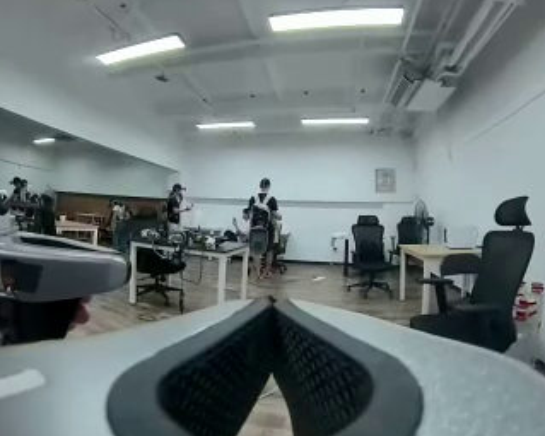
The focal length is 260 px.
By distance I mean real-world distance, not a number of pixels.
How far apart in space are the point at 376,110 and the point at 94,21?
4.75 meters

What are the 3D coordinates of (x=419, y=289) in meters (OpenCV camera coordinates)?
(2.204, 1.142, 3.609)

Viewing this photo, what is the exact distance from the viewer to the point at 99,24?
7.978 feet

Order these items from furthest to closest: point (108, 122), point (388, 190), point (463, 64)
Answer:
point (388, 190) > point (108, 122) > point (463, 64)

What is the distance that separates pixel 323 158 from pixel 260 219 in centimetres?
228.5

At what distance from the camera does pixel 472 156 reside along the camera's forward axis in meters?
2.77

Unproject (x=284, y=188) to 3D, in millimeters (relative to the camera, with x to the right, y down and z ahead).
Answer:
(270, -650, 5762)

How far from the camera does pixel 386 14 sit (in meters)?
1.61

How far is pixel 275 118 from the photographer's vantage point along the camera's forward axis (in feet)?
17.28

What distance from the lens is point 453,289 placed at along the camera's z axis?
133.37 inches

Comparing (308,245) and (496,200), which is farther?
(308,245)

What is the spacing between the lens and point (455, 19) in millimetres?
2057

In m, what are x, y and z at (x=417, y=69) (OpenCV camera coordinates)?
(1.933, -1.894, 2.748)

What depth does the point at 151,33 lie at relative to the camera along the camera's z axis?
9.241 feet

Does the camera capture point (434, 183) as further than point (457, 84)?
Yes

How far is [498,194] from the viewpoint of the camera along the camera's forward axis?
7.493 ft

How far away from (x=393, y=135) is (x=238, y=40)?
390.6cm

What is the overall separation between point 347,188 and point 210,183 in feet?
10.59

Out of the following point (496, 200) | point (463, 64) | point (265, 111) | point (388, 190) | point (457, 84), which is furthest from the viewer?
point (388, 190)

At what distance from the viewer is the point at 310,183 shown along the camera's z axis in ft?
18.46

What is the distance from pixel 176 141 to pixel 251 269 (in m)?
3.56

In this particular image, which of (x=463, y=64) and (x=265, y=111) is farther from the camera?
(x=265, y=111)

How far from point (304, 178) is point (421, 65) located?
337.0cm
